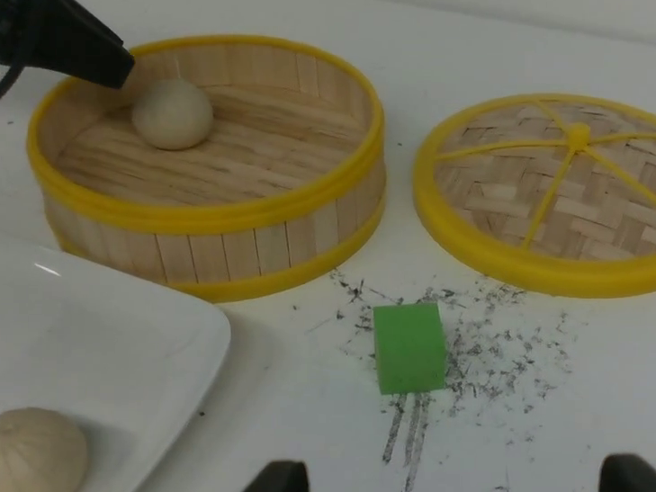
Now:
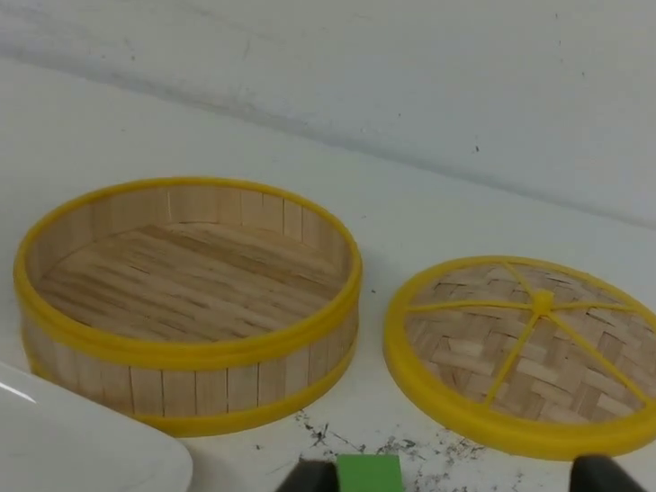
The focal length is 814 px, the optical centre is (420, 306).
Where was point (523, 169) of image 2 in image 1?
out of view
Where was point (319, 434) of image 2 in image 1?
[356, 291]
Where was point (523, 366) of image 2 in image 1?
[560, 205]
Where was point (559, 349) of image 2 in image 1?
[598, 184]
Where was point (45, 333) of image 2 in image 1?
[66, 208]
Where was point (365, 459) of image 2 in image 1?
[404, 310]
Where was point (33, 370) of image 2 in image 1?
[63, 247]
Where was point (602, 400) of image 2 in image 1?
[646, 233]
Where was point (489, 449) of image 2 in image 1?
[531, 292]
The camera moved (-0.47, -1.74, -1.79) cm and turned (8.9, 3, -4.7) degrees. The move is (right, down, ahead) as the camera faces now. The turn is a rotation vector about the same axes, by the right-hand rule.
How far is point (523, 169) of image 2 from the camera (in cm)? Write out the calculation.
Same point in image 1: out of view, so can't triangulate
Depth: about 81.3 cm
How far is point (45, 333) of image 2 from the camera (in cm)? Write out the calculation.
Same point in image 1: (66, 208)
Lens distortion: small
With the camera's turn undone = (66, 208) rotated by (-8.9, -3, 4.7) degrees = (22, 303)
Disparity in y = 303 - 333 = -30 px
Pixels from centre = 303 - 306 = -3 px
Depth = (focal length * move down - pixels from centre * move ahead) / disparity = (814 * (-1.74) - (-3) * (-1.79)) / (-30) = (-1416.36 - 5.37) / (-30) = -1421.73 / (-30) = 47.4 cm
